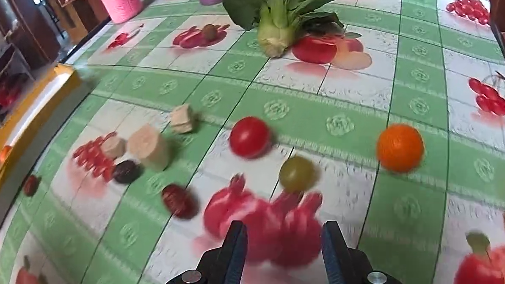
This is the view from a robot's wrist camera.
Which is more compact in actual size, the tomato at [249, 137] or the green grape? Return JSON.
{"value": "green grape"}

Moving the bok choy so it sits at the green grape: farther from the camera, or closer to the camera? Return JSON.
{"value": "closer"}

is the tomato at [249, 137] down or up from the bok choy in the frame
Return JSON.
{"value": "down"}

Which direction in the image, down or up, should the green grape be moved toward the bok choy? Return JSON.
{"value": "up"}

